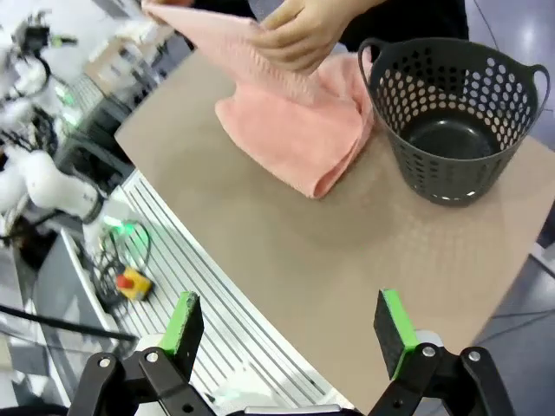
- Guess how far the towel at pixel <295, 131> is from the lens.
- Roughly 0.689 m
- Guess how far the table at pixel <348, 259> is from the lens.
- Roughly 0.530 m
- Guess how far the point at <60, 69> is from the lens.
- Roughly 2.535 m
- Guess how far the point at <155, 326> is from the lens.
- Roughly 0.800 m
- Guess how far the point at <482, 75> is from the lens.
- Roughly 0.410 m
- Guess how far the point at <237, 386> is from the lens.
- Roughly 0.635 m
